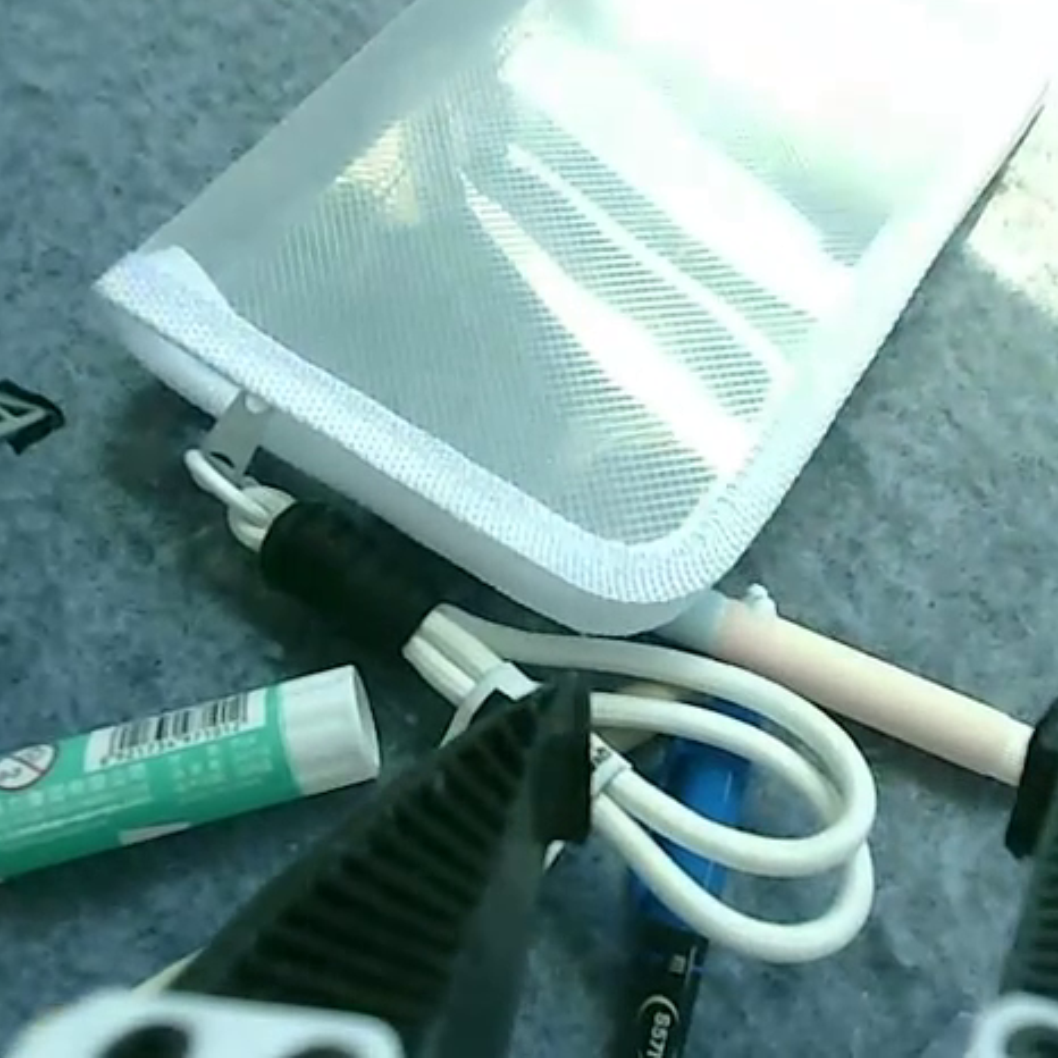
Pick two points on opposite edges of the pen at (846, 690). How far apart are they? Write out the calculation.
Physical size ≈ 1.2 cm
Edge pixels: (838, 711), (863, 653)
Size in pixels = √((863 - 838)² + (711 - 653)²) = 63 px
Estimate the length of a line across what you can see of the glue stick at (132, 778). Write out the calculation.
Physical size ≈ 1.9 cm
Edge pixels: (118, 725), (149, 839)
Size in pixels = √((149 - 118)² + (839 - 725)²) = 118 px
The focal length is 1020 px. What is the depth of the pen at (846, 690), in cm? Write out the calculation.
Depth = focal length · physical size / size in pixels = 1020 · 1.2 / 63 = 19.4 cm
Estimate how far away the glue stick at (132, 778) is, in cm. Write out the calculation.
Depth = focal length · physical size / size in pixels = 1020 · 1.9 / 118 = 16.4 cm
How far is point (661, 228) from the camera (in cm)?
23.3
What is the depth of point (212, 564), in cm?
19.2
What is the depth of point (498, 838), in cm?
9.8
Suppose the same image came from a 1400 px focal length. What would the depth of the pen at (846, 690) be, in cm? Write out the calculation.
Depth = focal length · physical size / size in pixels = 1400 · 1.2 / 63 = 26.7 cm
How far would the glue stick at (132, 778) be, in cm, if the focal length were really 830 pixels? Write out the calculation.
Depth = focal length · physical size / size in pixels = 830 · 1.9 / 118 = 13.4 cm
